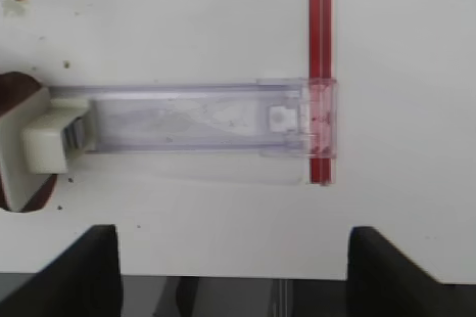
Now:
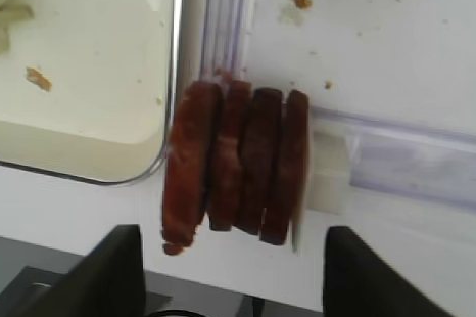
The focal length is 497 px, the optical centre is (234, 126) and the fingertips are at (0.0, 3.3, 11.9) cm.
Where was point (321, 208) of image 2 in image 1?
[41, 169]
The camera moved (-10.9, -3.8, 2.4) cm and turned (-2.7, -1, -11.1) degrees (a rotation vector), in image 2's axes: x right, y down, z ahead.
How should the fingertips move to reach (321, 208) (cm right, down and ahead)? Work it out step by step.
Same point in image 1: (41, 169)
Lens distortion: small
With the camera's turn undone = (41, 169) rotated by (2.7, 1, 11.1) degrees = (49, 109)
Disparity in x = 49 - 321 = -272 px
Pixels from centre = 49 - 234 = -185 px
Depth = (focal length * move right - pixels from centre * move ahead) / disparity = (497 * (-10.9) - (-185) * 2.4) / (-272) = (-5417.3 - (-444)) / (-272) = -4973.3 / (-272) = 18.3 cm
Right of the camera = (x - centre x) * depth / focal length = (321 - 234) * 18.3 / 497 = 3.2 cm
Down from the camera = (y - centre y) * depth / focal length = (208 - 126) * 18.3 / 497 = 3.0 cm
Offset = (right, down, depth) - fingertips = (3.2, 3.0, 18.3) - (0.0, 3.3, 11.9) = (3.2, -0.3, 6.4) cm
Between the fingers? no
